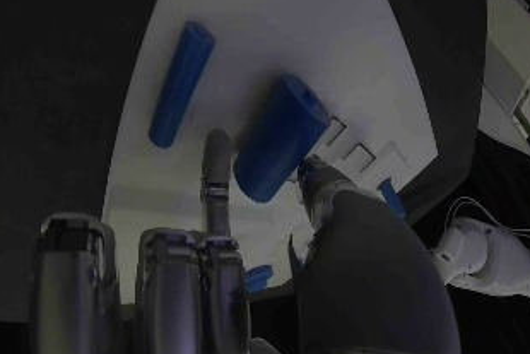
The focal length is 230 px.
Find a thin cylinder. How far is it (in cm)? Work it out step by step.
Location: (183, 82)
Edge pixels: (157, 146), (202, 26)
Size in pixels = √((202 − 157)² + (146 − 26)²) = 128 px
True size ≈ 5.2 cm
Distance from the camera = focal length × true size / size in pixels = 230 × 5.2 / 128 = 9.3 cm
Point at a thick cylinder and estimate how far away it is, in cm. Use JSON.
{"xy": [279, 137], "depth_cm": 11.7}
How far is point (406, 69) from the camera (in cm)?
13.5
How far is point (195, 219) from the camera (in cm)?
18.8
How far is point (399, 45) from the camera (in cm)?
11.9
